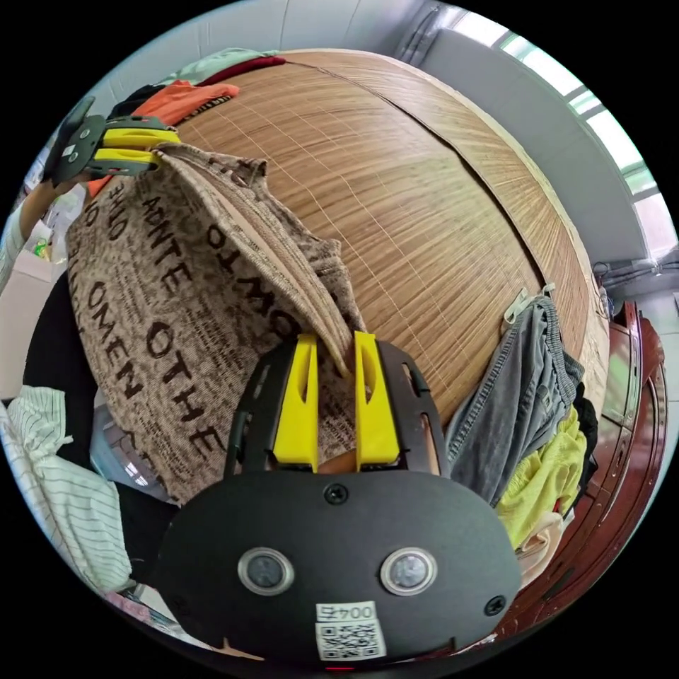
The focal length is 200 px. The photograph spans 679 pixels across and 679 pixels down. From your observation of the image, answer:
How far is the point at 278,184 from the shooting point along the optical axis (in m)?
0.179

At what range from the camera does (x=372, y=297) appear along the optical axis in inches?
7.82

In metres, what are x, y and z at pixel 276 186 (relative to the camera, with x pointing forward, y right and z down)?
(0.178, -0.076, -0.185)

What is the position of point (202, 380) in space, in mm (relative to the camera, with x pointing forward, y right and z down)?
(146, -121, 31)

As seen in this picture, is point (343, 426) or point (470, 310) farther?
point (470, 310)

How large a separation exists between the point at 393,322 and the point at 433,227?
0.150 meters

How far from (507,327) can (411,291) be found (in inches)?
7.04

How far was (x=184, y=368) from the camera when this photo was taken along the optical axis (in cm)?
14.3

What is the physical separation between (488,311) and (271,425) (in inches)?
12.15

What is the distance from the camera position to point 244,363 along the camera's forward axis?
0.155 metres

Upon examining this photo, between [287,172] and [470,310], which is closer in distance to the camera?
[287,172]

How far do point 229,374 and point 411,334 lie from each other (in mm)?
185

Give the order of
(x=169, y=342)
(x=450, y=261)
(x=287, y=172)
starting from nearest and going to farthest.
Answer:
(x=169, y=342) < (x=287, y=172) < (x=450, y=261)

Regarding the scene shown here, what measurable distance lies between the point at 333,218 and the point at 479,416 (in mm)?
281

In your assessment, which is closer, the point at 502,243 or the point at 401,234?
the point at 401,234

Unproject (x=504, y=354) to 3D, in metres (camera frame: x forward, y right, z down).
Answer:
(0.212, 0.219, 0.012)

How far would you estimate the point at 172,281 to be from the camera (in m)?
0.142

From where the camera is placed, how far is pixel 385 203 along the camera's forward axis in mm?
204

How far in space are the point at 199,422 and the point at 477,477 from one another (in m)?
0.282

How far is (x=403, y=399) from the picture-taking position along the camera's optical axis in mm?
77

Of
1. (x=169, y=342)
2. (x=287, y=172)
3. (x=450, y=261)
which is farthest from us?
(x=450, y=261)

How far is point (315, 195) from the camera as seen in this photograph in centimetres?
18.8

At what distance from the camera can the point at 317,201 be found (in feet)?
0.619
